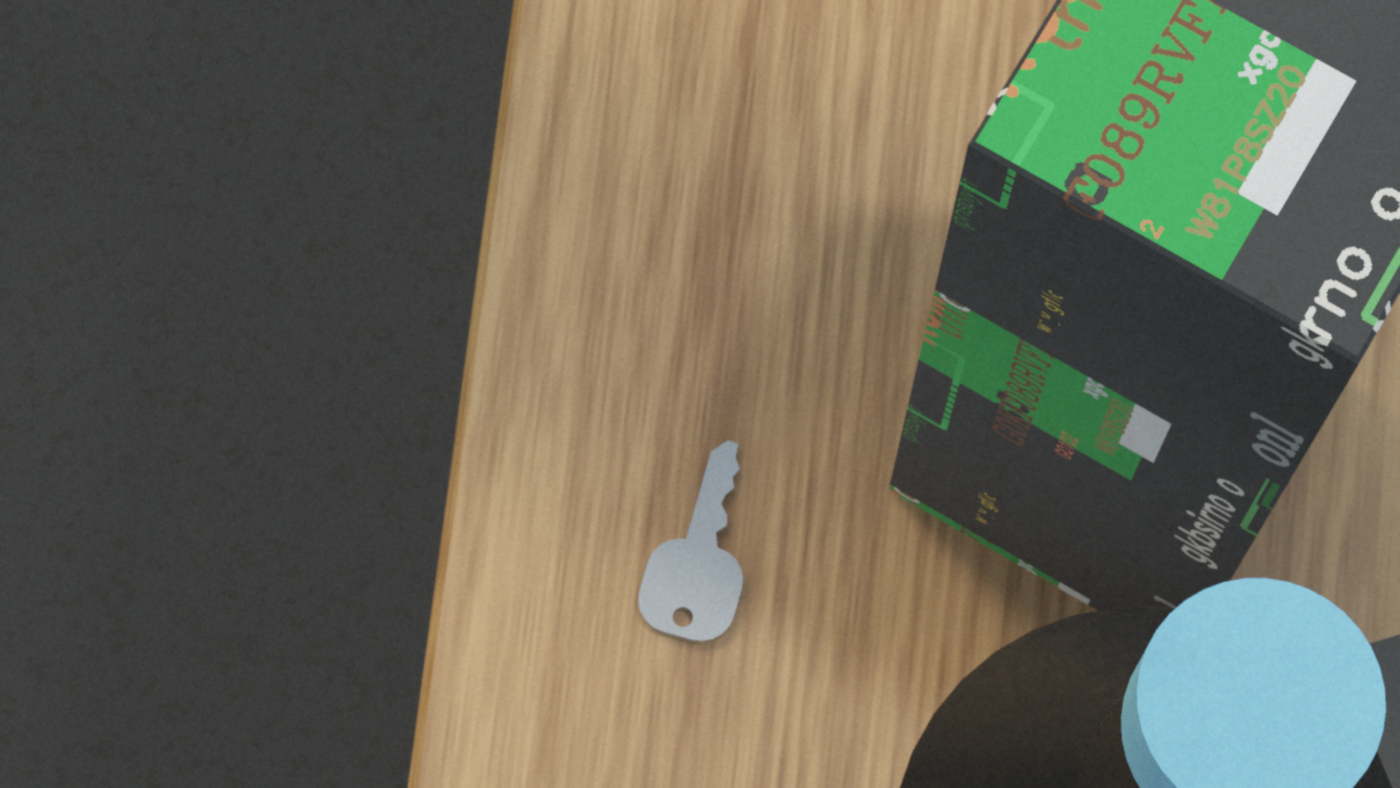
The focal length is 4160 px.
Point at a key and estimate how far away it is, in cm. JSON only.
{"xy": [697, 565], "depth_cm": 81.1}
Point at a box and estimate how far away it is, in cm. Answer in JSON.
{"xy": [1157, 285], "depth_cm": 63.0}
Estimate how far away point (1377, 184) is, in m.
0.620
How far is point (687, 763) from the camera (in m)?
0.803
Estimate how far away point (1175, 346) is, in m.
0.650
